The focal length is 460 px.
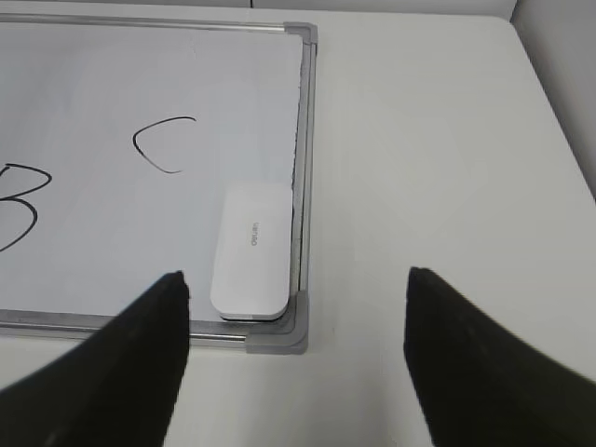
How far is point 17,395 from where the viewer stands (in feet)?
0.221

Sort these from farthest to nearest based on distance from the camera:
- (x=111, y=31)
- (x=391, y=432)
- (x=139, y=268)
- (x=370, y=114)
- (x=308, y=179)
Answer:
1. (x=111, y=31)
2. (x=370, y=114)
3. (x=308, y=179)
4. (x=139, y=268)
5. (x=391, y=432)

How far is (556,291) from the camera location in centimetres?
39.8

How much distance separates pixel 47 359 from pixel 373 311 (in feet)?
0.854

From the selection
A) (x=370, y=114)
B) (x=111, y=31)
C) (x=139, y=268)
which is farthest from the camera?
(x=111, y=31)

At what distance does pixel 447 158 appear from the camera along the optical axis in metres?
0.492

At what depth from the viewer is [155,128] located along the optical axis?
0.507 m

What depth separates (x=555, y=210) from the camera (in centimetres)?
45.1

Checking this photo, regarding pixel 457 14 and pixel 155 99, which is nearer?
pixel 155 99

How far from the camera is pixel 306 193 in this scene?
0.455 metres

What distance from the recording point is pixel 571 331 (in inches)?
14.80

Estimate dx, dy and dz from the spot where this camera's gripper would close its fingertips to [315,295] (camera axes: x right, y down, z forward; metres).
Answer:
(0.014, 0.051, 0.270)

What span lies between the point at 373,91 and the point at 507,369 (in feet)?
1.688

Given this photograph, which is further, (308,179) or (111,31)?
(111,31)

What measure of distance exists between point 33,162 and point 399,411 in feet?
1.376

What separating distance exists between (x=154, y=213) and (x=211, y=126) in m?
0.128

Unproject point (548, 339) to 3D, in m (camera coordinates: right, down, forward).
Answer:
(0.201, 0.107, 0.372)

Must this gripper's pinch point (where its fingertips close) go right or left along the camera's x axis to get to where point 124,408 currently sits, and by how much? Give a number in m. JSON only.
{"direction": "left", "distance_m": 0.028}

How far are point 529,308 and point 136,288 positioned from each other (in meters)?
0.332

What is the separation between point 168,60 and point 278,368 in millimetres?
412

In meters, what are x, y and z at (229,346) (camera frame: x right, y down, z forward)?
(-0.056, 0.111, 0.362)

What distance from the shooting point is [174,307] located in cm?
10.4

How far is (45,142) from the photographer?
49.1 centimetres

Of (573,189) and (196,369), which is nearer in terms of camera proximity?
(196,369)

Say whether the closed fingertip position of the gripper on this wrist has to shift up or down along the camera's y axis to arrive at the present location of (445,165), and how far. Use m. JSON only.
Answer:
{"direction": "up", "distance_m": 0.069}

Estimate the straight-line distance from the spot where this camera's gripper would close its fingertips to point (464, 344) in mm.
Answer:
47

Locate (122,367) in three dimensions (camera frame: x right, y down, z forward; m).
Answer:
(-0.029, 0.027, 0.076)
